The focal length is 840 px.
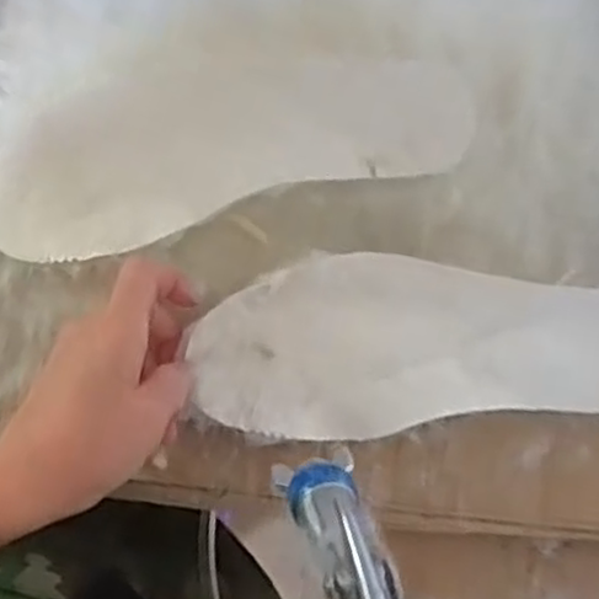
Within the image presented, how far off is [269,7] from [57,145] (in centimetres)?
13.7

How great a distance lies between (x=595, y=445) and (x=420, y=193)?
0.511ft

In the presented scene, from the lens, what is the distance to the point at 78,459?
1.134 feet

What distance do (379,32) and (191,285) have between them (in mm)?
170

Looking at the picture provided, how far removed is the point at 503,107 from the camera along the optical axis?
451mm

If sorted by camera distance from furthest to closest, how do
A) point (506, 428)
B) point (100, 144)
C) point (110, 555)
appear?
point (110, 555)
point (506, 428)
point (100, 144)

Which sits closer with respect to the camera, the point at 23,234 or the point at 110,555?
the point at 23,234

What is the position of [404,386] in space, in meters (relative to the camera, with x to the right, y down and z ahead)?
(0.051, 0.043, 0.436)

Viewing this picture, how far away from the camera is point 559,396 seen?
438 mm

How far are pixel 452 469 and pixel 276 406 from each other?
0.321ft

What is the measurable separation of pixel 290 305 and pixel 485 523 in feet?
0.493

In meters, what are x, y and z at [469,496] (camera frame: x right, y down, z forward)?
(0.085, 0.098, 0.452)

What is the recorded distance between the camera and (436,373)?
1.430ft

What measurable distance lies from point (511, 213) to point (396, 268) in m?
0.070

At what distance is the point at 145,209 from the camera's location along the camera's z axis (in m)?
0.415

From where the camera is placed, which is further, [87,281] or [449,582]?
[449,582]

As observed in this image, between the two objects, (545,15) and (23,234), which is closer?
(23,234)

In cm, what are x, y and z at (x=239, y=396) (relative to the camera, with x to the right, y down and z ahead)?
(-3.0, 4.8, 42.2)

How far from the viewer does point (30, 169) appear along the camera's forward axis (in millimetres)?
412

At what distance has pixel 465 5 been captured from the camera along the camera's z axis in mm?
453

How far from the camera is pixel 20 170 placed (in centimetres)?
41.3

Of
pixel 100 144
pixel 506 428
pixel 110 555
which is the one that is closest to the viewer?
pixel 100 144

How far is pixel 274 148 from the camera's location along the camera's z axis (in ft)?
1.383
